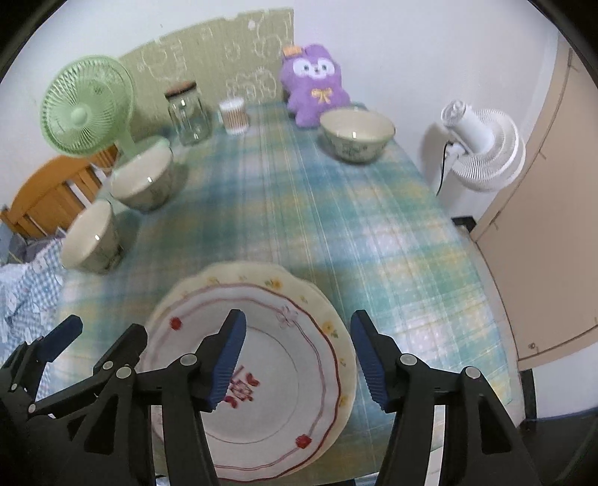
distance camera the spot at pixel (114, 157)
[1] 47.9 cm [2] 20.6 cm [3] 31.4 cm
Answer: [1]
Distance of the spot at pixel (390, 332) relative to the spot at pixel (114, 157)?
[1] 55.2 cm [2] 79.2 cm
Answer: [2]
Depth of the spot at pixel (273, 313) from the viewer?
[1] 40.9 cm [2] 19.7 cm
Answer: [2]
How far apart, point to point, are the spot at pixel (222, 282) and the spot at pixel (375, 231)?
[1] 9.5 cm [2] 19.8 cm
Answer: [2]
Which is nearer in depth, the spot at pixel (222, 282) or the spot at pixel (230, 420)?
[1] the spot at pixel (230, 420) [2] the spot at pixel (222, 282)
Answer: [1]
Work out how far the spot at pixel (375, 231) is from the camera's viewpoint.
[1] 28.9 cm [2] 13.8 cm
Answer: [1]
